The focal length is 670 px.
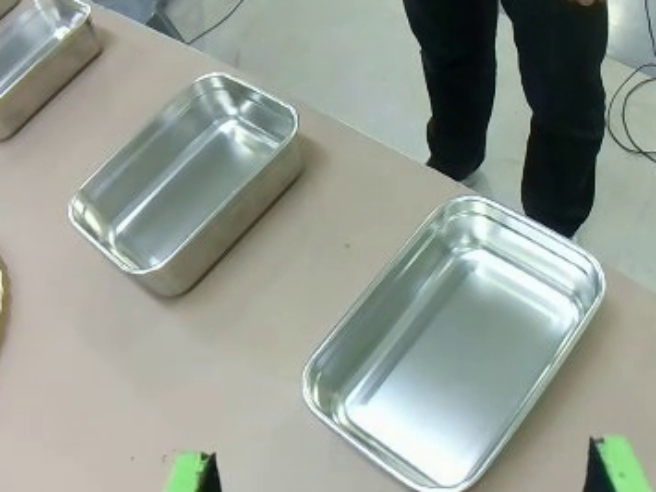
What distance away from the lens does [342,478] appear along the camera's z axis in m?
0.417

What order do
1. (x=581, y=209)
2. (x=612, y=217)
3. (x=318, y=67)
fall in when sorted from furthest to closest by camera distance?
(x=318, y=67), (x=612, y=217), (x=581, y=209)

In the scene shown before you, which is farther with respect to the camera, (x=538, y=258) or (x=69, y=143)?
(x=69, y=143)

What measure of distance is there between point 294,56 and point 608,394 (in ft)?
5.864

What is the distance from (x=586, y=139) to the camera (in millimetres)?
1169

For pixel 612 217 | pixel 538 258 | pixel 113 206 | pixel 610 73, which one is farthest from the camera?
pixel 610 73

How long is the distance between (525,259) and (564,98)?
0.722m

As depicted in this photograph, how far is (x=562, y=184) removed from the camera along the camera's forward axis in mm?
1273

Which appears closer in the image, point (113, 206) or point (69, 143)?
point (113, 206)

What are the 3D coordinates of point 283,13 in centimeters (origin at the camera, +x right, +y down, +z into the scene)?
(-15.5, -78.1, 215.9)

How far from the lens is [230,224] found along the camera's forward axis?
0.509m

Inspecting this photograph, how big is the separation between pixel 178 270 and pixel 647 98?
156.4cm

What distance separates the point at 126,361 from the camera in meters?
0.499

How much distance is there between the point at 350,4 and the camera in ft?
6.930

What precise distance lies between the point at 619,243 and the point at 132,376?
1.256 metres

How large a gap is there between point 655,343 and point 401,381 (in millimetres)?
179

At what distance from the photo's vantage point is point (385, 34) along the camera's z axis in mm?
1994

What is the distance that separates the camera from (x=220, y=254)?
20.63 inches

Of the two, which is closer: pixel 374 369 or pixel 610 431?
pixel 610 431

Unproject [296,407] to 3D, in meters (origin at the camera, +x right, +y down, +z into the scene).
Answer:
(-0.022, 0.111, 0.450)

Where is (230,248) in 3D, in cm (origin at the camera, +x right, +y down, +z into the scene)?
(-7.9, 0.2, 53.3)

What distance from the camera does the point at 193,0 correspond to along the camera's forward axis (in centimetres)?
232.9

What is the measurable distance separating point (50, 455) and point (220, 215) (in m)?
0.228
